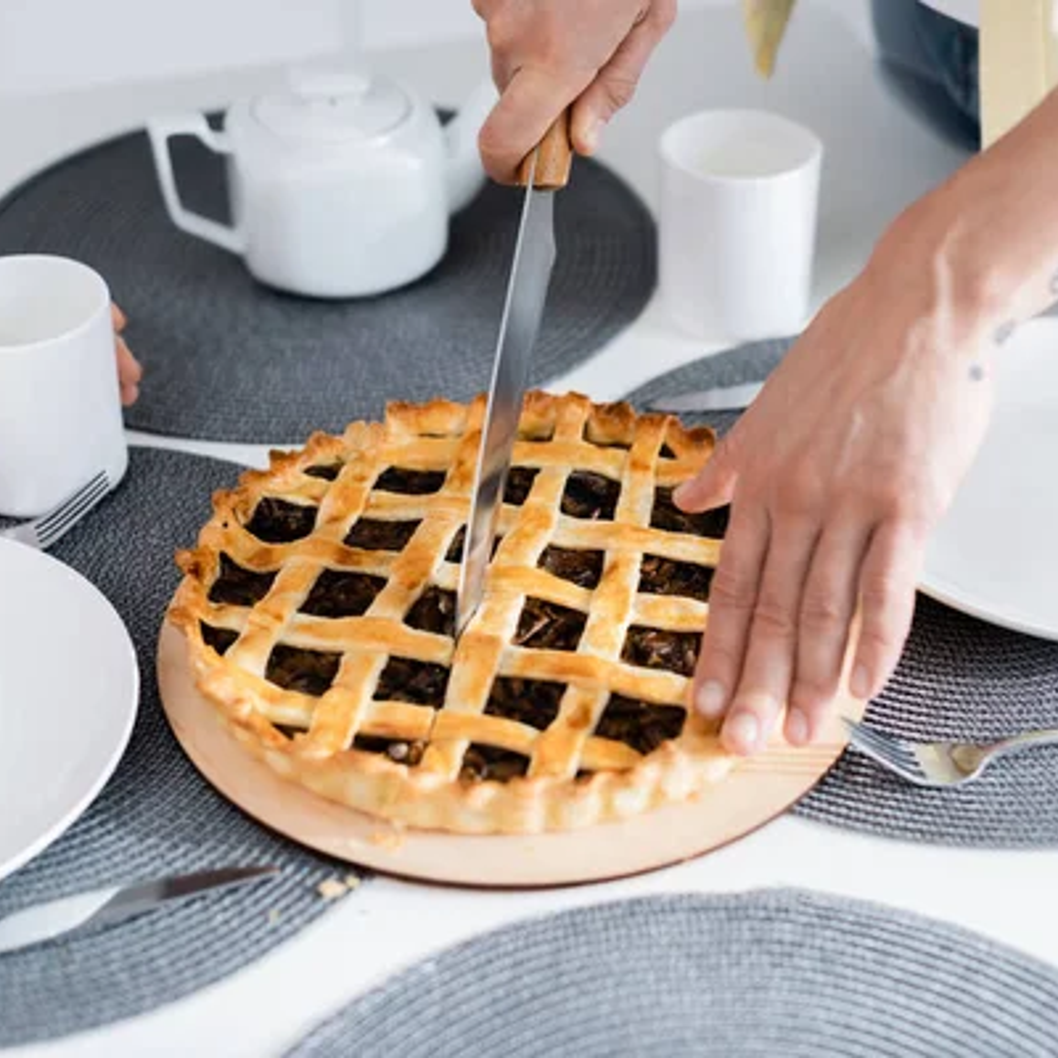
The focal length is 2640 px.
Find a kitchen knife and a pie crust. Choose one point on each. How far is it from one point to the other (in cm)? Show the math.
Kitchen knife: at (514, 358), depth: about 111.7 cm
Pie crust: at (535, 641), depth: about 110.9 cm
Difference across the image: about 12.0 cm
Depth difference = 111.7 - 110.9 = 0.8 cm
Total distance = sqrt(difference across the image^2 + depth difference^2) = sqrt(12.0^2 + 0.8^2) = 12.0 cm
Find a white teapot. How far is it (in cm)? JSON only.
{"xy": [334, 181], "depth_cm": 135.6}
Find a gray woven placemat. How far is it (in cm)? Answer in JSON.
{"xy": [297, 339], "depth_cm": 138.1}
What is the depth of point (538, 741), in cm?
104.7
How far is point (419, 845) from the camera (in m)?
1.045
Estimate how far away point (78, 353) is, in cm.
119.0
